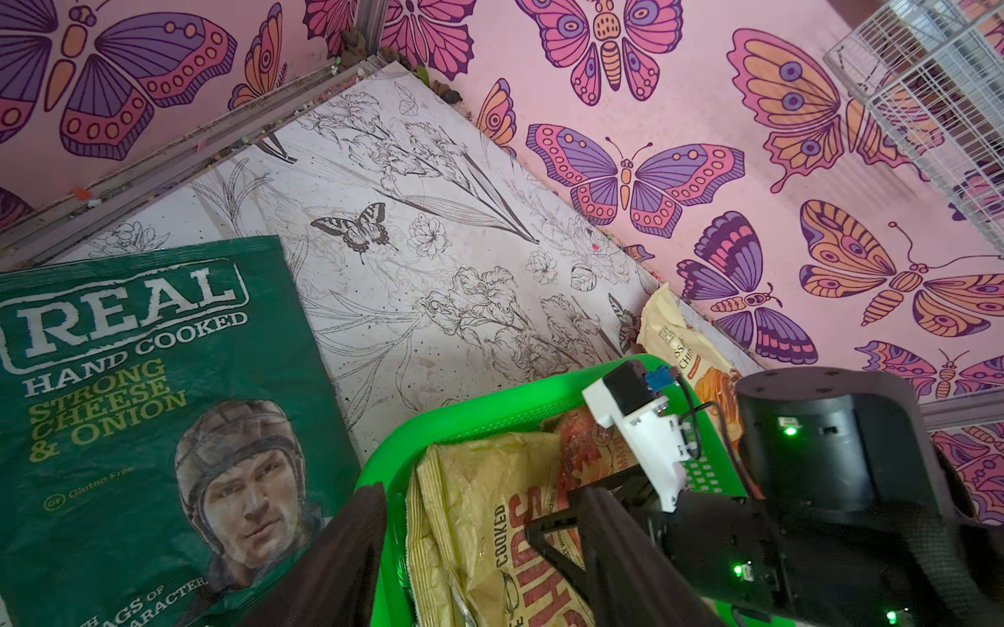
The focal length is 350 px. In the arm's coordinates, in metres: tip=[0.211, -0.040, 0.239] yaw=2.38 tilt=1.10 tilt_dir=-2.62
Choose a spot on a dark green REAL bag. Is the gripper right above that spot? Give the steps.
Dark green REAL bag: pixel (179, 466)
Going straight down, the gripper lands at: (337, 528)
Error right in the picture ≈ -0.108 m
Error up in the picture ≈ 0.031 m
Picture right, in the arm's axes = (cos(yaw), sin(yaw)) = (cos(2.38), sin(2.38)) = (-0.724, 0.690)
Picture up, in the arm's axes = (-sin(yaw), cos(yaw)) = (-0.690, -0.724)
Move = error right × picture right + error up × picture up = -0.108 × (-0.724, 0.690) + 0.031 × (-0.690, -0.724) = (0.057, -0.097) m
Goal = tip + move = (0.211, -0.040) + (0.057, -0.097) = (0.268, -0.137) m
Distance to move = √(0.057² + (-0.097)²) = 0.113 m
Lined up (within 0.02 m)? 0.113 ≥ 0.02, so no
